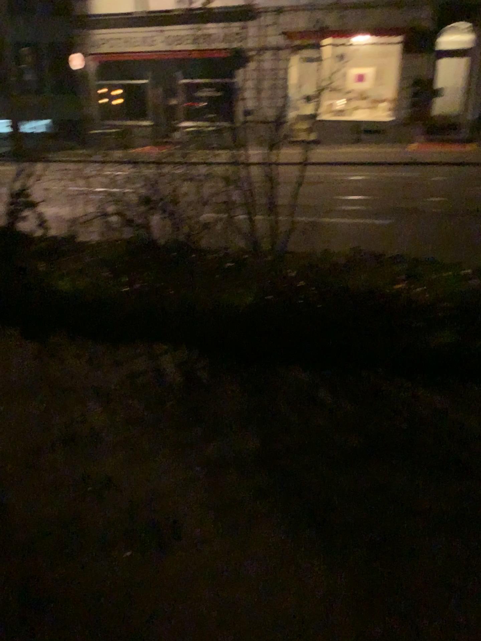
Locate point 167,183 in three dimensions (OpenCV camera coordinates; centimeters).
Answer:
(-55, -100, 406)

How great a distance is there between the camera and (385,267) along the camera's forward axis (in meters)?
4.03

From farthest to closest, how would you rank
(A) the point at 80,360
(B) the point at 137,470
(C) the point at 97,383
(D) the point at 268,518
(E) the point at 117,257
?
(E) the point at 117,257
(A) the point at 80,360
(C) the point at 97,383
(B) the point at 137,470
(D) the point at 268,518

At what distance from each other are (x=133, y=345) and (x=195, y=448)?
1.35 meters

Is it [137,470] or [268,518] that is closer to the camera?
[268,518]

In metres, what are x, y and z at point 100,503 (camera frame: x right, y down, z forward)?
(-0.57, 0.78, 2.18)

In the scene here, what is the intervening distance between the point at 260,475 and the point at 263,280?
2078mm

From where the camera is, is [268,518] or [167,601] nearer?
[167,601]

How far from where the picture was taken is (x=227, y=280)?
4148 millimetres

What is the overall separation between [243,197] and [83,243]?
1.43 meters

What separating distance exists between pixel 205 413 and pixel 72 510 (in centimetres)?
88

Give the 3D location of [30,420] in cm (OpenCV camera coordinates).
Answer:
(-110, 56, 278)

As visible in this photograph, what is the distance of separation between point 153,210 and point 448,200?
213cm

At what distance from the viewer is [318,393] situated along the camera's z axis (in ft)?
9.79

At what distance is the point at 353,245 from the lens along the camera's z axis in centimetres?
420

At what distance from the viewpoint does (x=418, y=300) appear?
366cm

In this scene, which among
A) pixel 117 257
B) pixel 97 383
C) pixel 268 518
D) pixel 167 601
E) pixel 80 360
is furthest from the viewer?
pixel 117 257

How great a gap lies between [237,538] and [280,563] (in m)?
0.19

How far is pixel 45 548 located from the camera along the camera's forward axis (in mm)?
1960

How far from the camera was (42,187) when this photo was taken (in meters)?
4.17

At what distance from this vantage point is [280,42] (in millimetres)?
3652

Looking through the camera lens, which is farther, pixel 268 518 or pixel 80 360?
pixel 80 360

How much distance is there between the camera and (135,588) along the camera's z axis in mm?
1775
